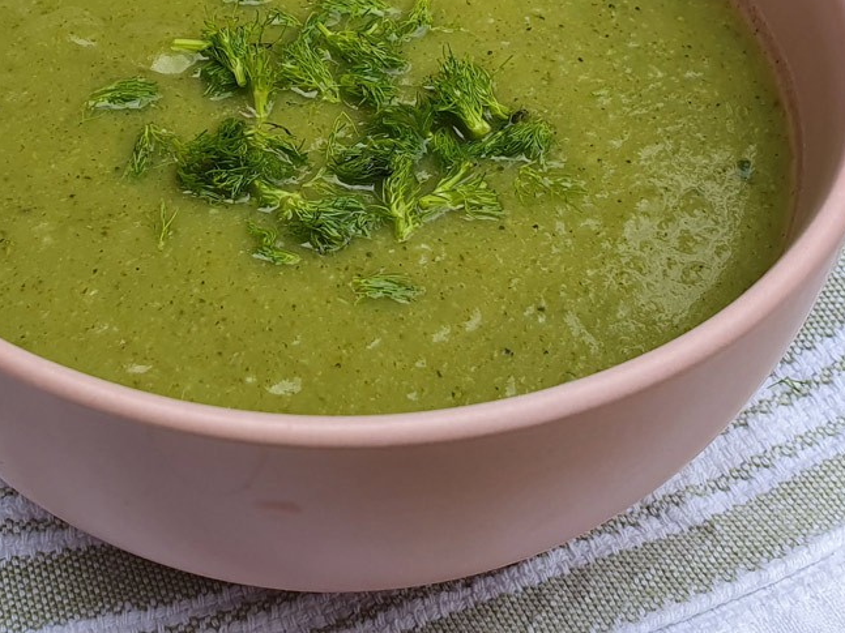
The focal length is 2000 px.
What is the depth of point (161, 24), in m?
0.314
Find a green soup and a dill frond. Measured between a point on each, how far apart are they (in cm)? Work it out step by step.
Green soup: at (195, 266), depth: about 27.6 cm
Dill frond: at (465, 94), depth: about 29.1 cm
Gap in the image plane: about 4.5 cm
Depth gap = 29.1 - 27.6 = 1.5 cm
Distance = sqrt(gap in the image plane^2 + depth gap^2) = sqrt(4.5^2 + 1.5^2) = 4.7 cm
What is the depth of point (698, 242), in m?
0.283
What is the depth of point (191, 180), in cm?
28.4
